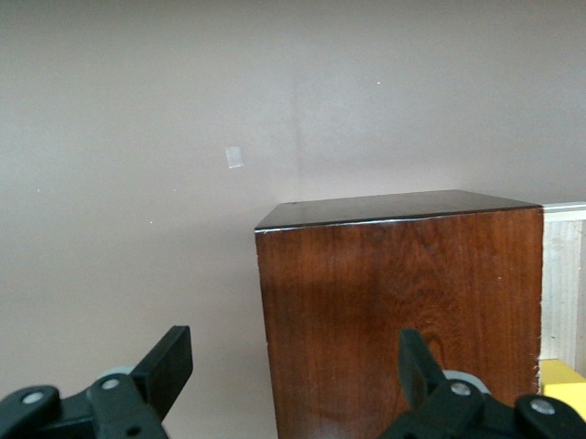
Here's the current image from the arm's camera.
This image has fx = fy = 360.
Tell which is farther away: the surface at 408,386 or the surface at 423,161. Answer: The more distant is the surface at 423,161.
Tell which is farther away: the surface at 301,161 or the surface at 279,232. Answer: The more distant is the surface at 301,161.
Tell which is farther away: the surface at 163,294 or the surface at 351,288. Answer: The more distant is the surface at 163,294.
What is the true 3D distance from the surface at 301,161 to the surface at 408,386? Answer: I'd say 41.7 cm.
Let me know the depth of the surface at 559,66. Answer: Roughly 47.8 cm from the viewpoint.
